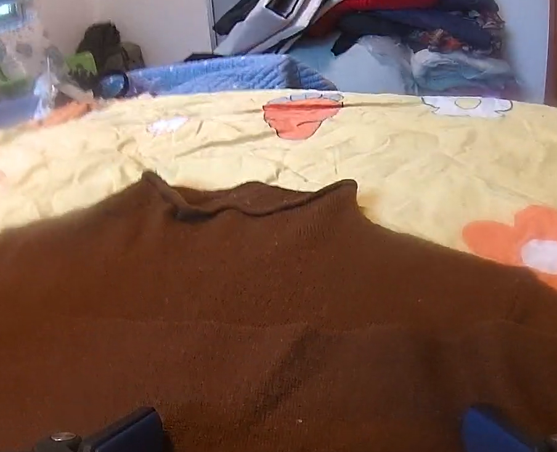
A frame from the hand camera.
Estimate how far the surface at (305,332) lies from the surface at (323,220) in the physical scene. 0.090 metres
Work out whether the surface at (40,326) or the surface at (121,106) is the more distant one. The surface at (121,106)
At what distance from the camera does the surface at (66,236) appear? 0.287 metres
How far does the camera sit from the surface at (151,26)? 2.524 metres
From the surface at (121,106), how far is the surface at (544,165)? 0.602 metres
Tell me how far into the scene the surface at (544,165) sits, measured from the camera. 0.311 metres
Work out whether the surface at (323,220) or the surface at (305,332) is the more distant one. The surface at (323,220)
